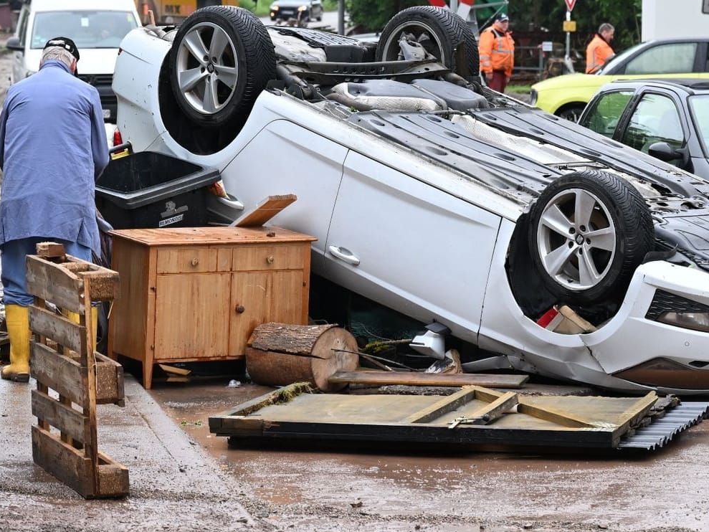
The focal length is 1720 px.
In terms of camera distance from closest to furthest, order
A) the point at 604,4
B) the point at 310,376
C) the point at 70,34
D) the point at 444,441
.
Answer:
the point at 444,441
the point at 310,376
the point at 70,34
the point at 604,4

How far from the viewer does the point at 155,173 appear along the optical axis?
10.9 meters

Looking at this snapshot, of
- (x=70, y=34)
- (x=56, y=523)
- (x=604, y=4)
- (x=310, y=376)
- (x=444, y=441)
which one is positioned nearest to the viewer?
(x=56, y=523)

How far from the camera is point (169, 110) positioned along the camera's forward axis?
36.4 feet

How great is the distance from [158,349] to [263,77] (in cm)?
207

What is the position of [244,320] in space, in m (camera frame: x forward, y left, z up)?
(9.48, 0.61, -0.30)

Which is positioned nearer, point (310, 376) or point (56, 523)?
point (56, 523)

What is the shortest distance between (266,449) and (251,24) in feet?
11.6

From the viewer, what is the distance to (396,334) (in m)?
9.91

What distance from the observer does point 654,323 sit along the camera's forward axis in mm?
8518

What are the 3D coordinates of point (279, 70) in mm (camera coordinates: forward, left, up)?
(10531, 456, 1196)

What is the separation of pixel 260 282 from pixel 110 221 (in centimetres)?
132

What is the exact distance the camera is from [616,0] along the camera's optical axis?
2000 inches

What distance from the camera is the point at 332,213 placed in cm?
985

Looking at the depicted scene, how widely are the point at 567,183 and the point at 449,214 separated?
754 millimetres

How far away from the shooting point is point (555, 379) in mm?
9203

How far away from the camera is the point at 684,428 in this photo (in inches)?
315

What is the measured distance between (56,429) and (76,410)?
1.57 ft

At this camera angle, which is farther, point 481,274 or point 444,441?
point 481,274

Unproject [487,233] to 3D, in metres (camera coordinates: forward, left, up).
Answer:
(9.04, -0.70, 0.17)

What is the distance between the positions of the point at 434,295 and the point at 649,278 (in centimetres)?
135

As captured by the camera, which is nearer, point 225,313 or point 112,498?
point 112,498

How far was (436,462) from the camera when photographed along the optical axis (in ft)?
25.0
